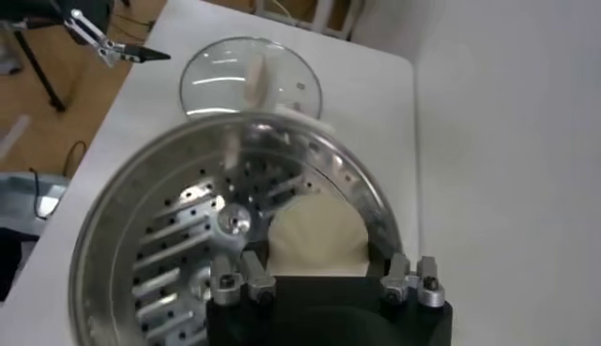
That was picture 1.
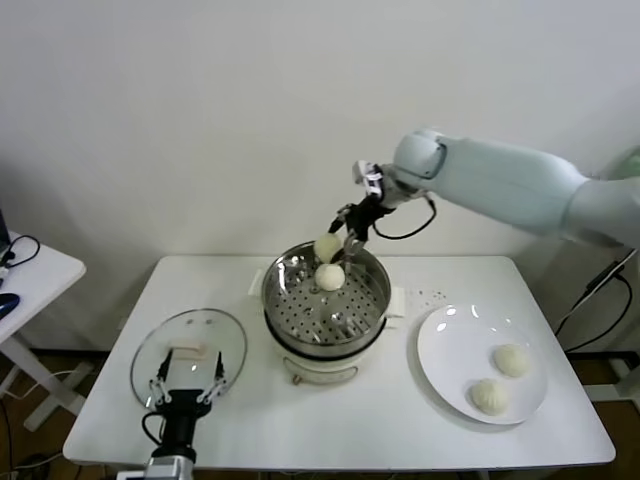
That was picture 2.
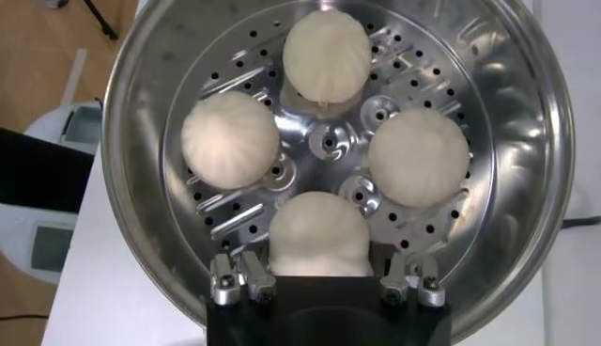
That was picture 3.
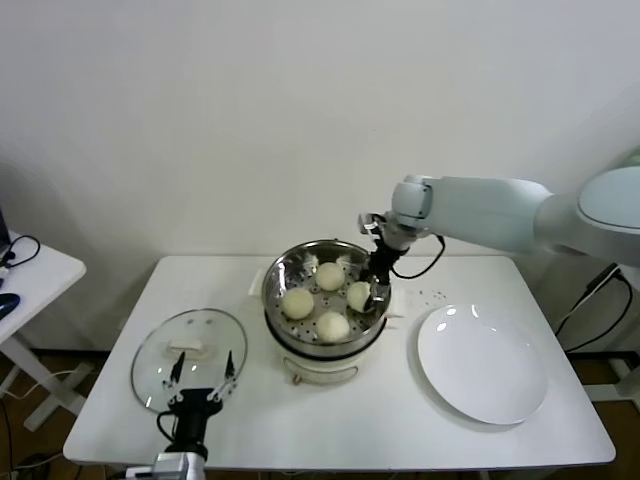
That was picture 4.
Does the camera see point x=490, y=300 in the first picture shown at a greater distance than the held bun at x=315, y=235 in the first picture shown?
Yep
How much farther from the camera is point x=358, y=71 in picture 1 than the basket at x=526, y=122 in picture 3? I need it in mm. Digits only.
500
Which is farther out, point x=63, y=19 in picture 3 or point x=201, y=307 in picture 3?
point x=63, y=19 in picture 3
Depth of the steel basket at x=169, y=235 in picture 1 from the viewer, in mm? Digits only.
341
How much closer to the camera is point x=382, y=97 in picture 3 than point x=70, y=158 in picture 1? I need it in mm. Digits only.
976
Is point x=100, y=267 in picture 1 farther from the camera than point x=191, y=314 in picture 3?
Yep
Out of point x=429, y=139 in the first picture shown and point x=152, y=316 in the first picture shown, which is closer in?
point x=152, y=316 in the first picture shown
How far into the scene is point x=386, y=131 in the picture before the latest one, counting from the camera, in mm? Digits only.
237
